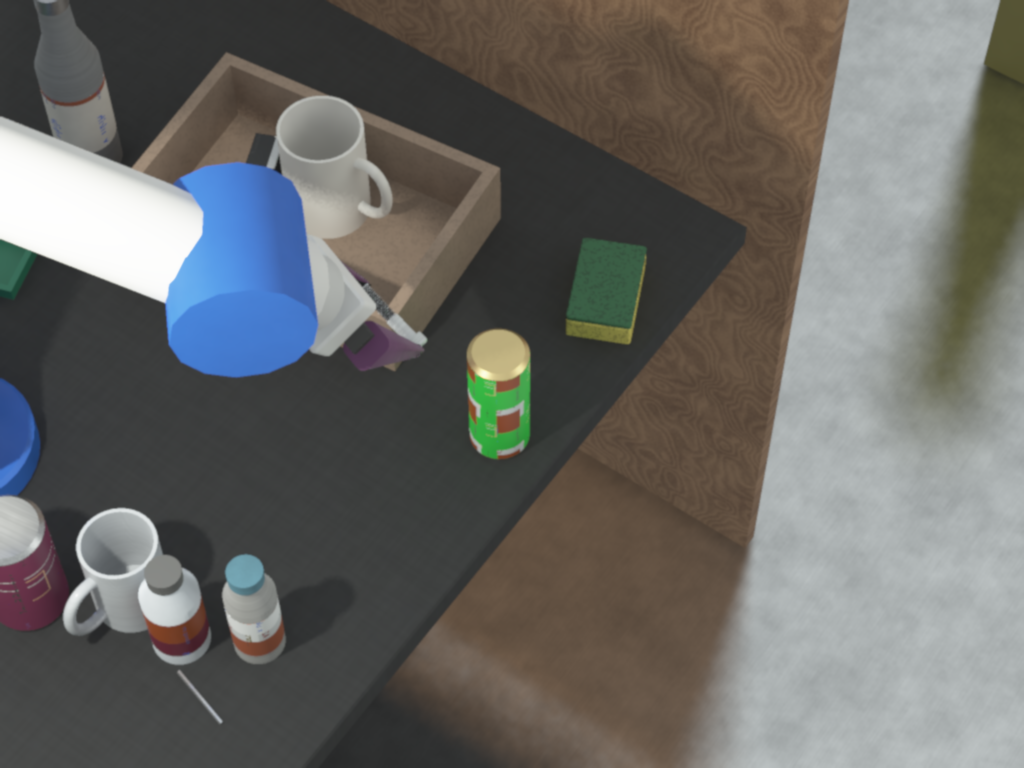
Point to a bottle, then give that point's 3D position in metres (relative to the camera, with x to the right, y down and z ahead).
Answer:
(174, 611), at (-0.271, 0.183, 1.762)

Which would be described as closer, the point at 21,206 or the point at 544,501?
the point at 21,206

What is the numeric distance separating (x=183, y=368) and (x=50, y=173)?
455 mm

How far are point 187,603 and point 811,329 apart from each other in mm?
1383

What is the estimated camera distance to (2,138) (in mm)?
1565

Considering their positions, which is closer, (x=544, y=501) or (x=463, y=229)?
(x=463, y=229)

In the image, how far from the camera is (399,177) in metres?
2.102

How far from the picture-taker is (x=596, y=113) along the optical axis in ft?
7.508

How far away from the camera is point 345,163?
78.46 inches

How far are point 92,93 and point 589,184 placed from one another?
18.76 inches

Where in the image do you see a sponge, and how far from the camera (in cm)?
(606, 290), 200.5 cm

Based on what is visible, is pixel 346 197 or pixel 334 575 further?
pixel 346 197

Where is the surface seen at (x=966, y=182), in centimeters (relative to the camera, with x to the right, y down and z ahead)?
(64.0, -28.4, 309.0)

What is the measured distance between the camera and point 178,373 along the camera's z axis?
1994mm

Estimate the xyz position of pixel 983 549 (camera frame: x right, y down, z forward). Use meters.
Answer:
(0.595, 0.209, 2.765)

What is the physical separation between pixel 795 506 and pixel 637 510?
20.2cm

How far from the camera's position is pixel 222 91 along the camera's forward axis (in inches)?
82.97

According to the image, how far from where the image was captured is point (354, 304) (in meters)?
1.714

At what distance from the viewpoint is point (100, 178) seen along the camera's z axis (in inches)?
61.96
